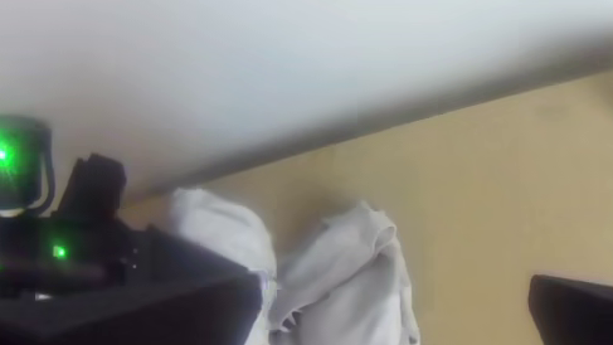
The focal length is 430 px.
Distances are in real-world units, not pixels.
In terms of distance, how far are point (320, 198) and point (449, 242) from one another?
0.648 feet

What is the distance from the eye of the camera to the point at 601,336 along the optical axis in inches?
2.48

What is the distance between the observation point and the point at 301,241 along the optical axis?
0.54 metres

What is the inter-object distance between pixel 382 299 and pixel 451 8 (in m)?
0.38

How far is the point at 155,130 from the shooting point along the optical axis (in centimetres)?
85.7

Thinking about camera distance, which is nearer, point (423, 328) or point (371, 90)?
point (423, 328)

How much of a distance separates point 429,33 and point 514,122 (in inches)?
7.56

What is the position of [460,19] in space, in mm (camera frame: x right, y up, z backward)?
(200, 209, -532)

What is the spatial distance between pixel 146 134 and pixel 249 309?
841 mm

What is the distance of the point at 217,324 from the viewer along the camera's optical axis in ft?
0.29

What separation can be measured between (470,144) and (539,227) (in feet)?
0.46

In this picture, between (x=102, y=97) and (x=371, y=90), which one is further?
(x=102, y=97)

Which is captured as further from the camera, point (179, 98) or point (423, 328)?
point (179, 98)

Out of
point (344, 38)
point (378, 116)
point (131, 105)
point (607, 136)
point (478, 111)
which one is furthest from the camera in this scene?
point (131, 105)

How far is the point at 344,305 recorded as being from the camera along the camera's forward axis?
1.369 ft

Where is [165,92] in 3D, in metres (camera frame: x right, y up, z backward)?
(-0.263, 0.143, -0.757)

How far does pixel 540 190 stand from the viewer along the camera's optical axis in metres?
0.38

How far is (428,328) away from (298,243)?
0.21 metres

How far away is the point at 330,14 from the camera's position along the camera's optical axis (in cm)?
57.1

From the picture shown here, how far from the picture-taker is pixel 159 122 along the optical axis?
83.3 cm

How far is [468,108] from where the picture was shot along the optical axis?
0.50 metres

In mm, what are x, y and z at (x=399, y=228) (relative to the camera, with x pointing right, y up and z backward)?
(100, -61, -460)

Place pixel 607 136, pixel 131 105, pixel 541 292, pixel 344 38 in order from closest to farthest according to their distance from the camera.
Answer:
pixel 541 292, pixel 607 136, pixel 344 38, pixel 131 105
